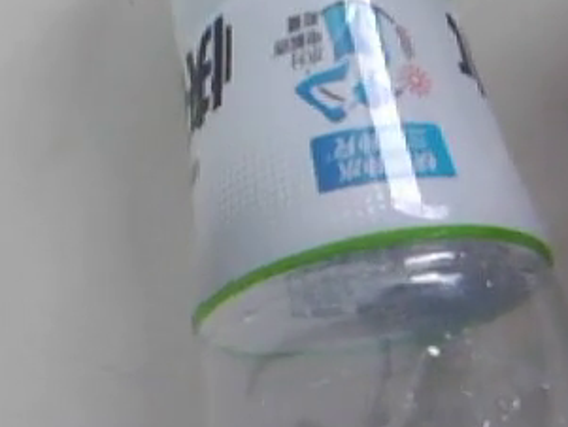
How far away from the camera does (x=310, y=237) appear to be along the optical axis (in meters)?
0.159

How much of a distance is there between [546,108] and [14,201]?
5.46 inches

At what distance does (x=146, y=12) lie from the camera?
0.262 m

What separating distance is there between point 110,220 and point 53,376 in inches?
1.64

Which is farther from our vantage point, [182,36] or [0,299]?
[0,299]

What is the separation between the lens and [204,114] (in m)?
0.185

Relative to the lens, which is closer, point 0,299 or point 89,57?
point 0,299

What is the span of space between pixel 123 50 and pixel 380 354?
13.2cm

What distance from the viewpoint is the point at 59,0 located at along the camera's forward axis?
267mm

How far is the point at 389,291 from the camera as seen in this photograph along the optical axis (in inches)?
6.17

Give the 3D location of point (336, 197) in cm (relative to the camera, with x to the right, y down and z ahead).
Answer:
(0.9, -0.3, 16.1)

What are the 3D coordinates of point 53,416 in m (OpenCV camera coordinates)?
(-0.055, 0.049, 0.223)

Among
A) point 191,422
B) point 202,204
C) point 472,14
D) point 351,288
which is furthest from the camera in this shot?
point 472,14

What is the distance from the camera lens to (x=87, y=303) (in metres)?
0.232

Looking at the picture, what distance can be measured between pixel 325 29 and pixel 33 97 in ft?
0.363

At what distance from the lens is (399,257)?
0.513ft

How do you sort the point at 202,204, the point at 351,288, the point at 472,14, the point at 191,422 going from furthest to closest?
the point at 472,14, the point at 191,422, the point at 202,204, the point at 351,288

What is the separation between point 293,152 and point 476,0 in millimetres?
104

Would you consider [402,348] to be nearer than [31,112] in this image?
Yes

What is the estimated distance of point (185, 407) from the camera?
0.219 meters

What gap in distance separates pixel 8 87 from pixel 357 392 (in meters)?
0.144

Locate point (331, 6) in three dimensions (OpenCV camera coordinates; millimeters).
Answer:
(9, -39, 178)

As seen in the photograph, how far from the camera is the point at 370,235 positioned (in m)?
0.157
